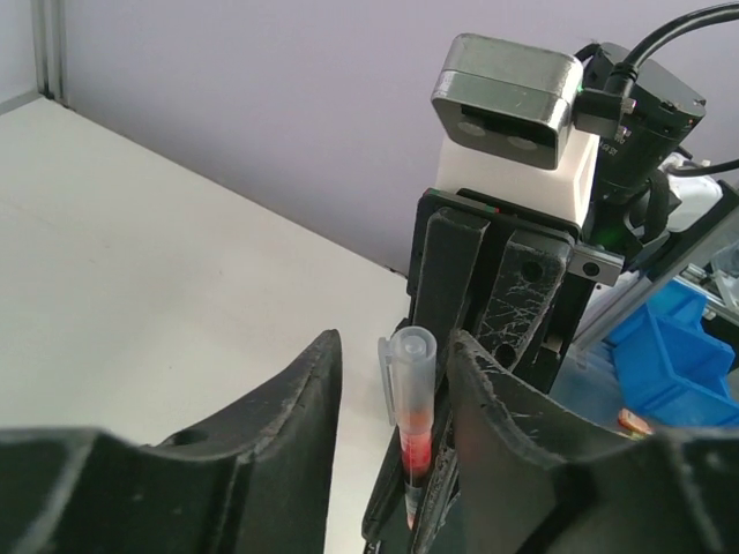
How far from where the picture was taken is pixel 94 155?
776mm

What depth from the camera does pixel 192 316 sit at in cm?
64.8

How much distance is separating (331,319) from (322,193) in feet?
0.809

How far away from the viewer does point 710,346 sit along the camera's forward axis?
868 millimetres

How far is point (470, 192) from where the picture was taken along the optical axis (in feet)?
0.631

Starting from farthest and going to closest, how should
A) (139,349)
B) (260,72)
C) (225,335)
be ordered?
1. (260,72)
2. (225,335)
3. (139,349)

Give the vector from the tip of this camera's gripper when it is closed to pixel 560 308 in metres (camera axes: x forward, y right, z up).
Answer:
(0.054, 0.072, 0.005)

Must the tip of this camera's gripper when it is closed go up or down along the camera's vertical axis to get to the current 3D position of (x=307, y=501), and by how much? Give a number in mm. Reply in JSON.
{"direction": "down", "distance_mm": 22}

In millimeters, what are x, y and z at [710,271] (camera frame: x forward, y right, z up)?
(1300, 939, 15)

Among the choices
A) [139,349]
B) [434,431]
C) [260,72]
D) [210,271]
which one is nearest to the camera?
[434,431]

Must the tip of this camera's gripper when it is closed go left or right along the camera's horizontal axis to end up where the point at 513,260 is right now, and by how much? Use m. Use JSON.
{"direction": "right", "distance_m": 0.043}

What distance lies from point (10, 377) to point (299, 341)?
0.314 metres

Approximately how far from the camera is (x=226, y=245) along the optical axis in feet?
2.471

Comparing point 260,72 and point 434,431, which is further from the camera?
point 260,72

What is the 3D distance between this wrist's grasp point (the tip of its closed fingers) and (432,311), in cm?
4.4

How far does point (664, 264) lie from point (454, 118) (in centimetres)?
42.4

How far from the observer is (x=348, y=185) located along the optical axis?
0.840m

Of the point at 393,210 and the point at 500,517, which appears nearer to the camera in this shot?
the point at 500,517

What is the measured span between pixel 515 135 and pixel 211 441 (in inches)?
5.10

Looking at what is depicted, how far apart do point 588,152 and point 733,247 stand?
4.596ft

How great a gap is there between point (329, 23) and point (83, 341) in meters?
0.514

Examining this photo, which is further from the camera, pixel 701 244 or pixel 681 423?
pixel 681 423

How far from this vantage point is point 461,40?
0.506 feet

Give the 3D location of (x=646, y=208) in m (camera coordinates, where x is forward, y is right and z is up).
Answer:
(0.271, 0.157, 0.039)

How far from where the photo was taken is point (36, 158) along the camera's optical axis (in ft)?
2.396

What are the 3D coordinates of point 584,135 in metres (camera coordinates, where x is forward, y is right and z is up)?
(0.162, 0.072, 0.047)

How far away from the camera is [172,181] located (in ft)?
2.625
